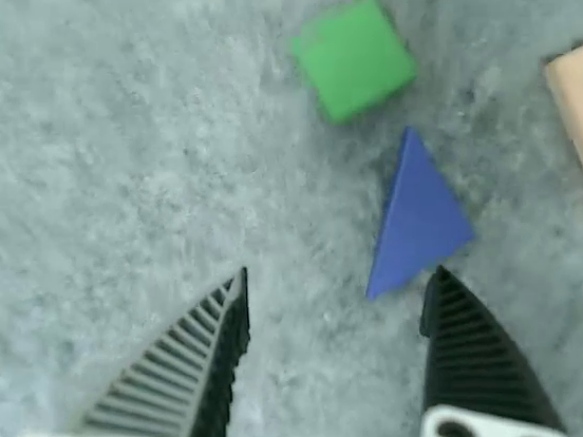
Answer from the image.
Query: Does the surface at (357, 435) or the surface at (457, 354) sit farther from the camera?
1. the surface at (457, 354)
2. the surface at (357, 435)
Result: 2. the surface at (357, 435)
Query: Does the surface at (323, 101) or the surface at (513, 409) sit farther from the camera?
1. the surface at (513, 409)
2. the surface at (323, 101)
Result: 2. the surface at (323, 101)
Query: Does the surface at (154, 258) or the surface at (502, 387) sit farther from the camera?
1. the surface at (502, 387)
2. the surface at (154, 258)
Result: 2. the surface at (154, 258)
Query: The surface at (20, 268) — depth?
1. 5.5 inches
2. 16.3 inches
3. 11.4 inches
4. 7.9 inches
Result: 4. 7.9 inches
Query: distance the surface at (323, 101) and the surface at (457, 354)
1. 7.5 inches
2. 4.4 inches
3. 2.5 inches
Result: 2. 4.4 inches
